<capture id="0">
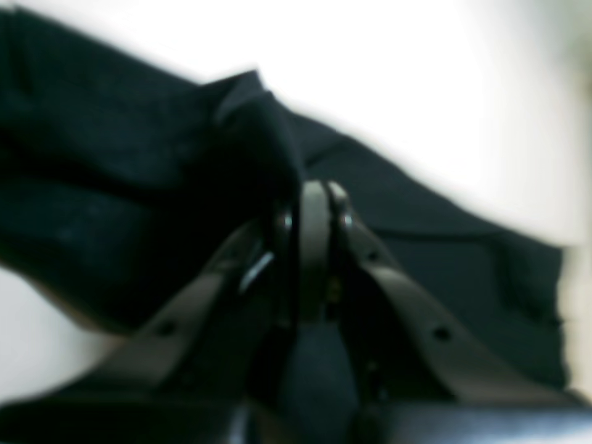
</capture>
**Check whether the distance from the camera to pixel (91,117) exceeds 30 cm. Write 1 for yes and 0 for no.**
0

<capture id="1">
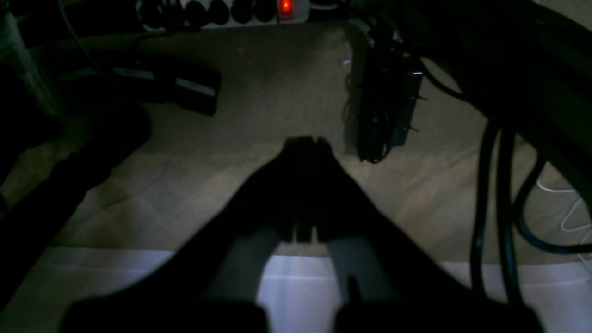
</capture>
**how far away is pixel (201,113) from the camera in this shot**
Approximately 63.8 cm.

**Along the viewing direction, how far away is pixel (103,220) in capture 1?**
Approximately 102.5 cm.

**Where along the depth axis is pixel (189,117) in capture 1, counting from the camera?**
Approximately 69.4 cm.

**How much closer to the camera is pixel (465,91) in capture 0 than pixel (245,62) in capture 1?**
23.1 cm.

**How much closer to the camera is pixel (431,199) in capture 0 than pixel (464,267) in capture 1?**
76.4 cm.

